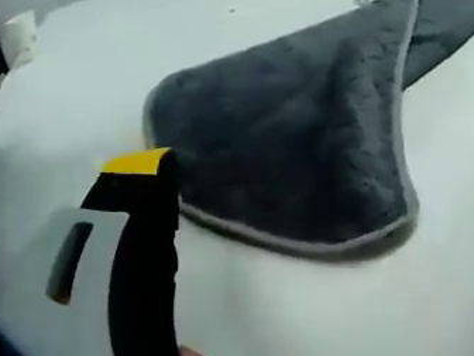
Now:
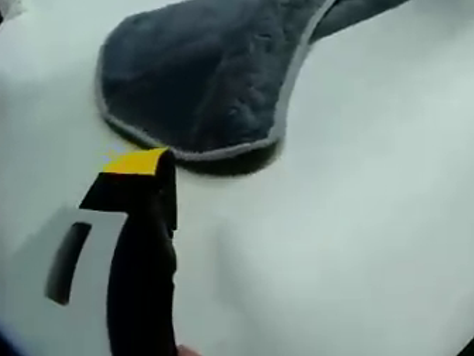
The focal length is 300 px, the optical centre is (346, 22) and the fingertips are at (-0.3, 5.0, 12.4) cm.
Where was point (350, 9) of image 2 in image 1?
[425, 53]
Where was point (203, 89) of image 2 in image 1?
[314, 166]
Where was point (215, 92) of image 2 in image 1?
[332, 168]
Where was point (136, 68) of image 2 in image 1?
[199, 140]
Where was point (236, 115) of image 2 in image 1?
[369, 191]
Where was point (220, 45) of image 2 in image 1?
[311, 110]
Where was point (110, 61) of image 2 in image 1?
[163, 132]
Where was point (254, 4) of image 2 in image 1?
[322, 58]
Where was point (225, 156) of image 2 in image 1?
[369, 241]
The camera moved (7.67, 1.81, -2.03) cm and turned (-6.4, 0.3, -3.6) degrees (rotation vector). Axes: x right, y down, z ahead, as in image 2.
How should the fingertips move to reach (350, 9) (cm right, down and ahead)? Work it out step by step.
Match in image 1: (425, 53)
Lens distortion: small
Corrected for the turn = (425, 53) rotated by (6.4, -0.3, 3.6) degrees = (422, 24)
Shift in x = 422 - 350 = 72 px
Pixels from centre = 422 - 346 = 76 px
Depth = (focal length × move right - pixels from centre × move ahead) / shift = (300 × 7.67 - 76 × (-2.03)) / 72 = (2301 - (-154.28)) / 72 = 2455.28 / 72 = 34.1 cm
Right of the camera = (x - centre x) × depth / focal length = (350 - 346) × 34.1 / 300 = 0.5 cm
Down from the camera = (y - centre y) × depth / focal length = (9 - 22) × 34.1 / 300 = -1.5 cm
Offset = (right, down, depth) - fingertips = (0.5, -1.5, 34.1) - (-0.3, 5.0, 12.4) = (0.8, -6.5, 21.7) cm
Between the fingers? no
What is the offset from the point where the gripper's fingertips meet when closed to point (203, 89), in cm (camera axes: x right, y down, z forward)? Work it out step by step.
Match in image 1: (314, 166)
Lens distortion: too large to triangulate
Depth ≈ 19.4 cm
Right of the camera ≈ -10.2 cm
Down from the camera ≈ 4.8 cm
Offset = (right, down, depth) - fingertips = (-10.2, 4.8, 19.4) - (-0.3, 5.0, 12.4) = (-9.9, -0.2, 7.0) cm
Between the fingers? no
